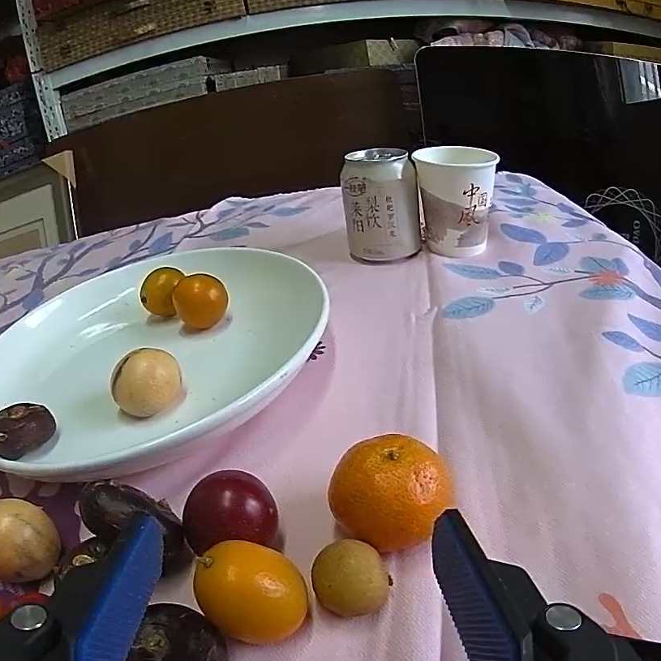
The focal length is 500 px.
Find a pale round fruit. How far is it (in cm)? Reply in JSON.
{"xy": [347, 575], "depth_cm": 16.3}
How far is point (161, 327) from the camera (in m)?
0.365
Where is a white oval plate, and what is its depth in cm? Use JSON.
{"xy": [59, 355], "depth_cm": 35.7}
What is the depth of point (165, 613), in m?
0.161
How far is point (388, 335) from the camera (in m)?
0.317
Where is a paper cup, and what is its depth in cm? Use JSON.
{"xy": [456, 176], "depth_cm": 34.7}
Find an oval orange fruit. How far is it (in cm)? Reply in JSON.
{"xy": [388, 491], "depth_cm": 17.4}
